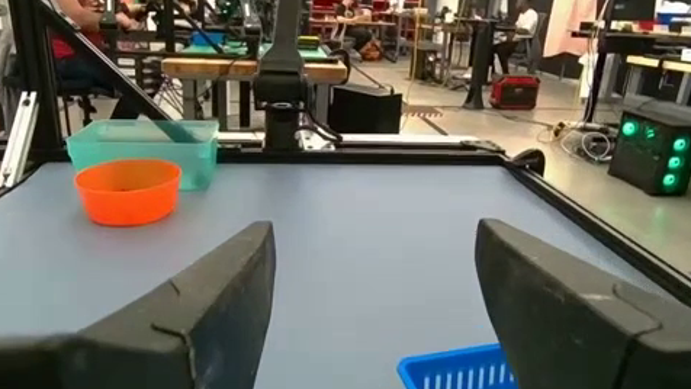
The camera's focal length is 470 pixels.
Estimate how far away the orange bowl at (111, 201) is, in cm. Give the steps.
Real span: about 10.3 cm
Opposite edges: (79, 193), (177, 193)
Span in the image = 177 - 79 = 98 px
Depth = focal length * real span / span in the image = 470 * 10.3 / 98 = 49.4 cm
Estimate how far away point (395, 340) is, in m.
0.36
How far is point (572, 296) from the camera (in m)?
0.07
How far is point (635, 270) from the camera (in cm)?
47.7
